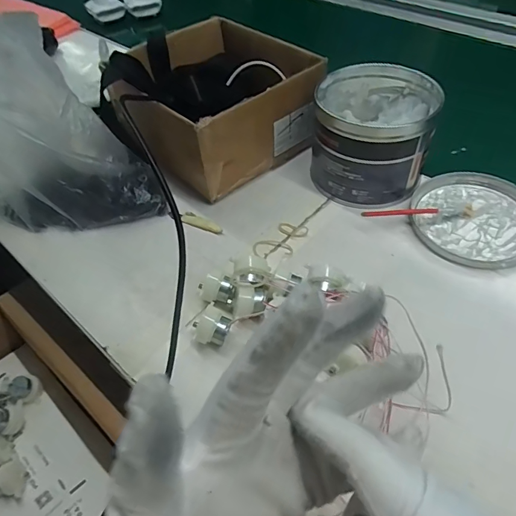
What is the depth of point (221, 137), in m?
0.474
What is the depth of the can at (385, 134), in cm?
46.7
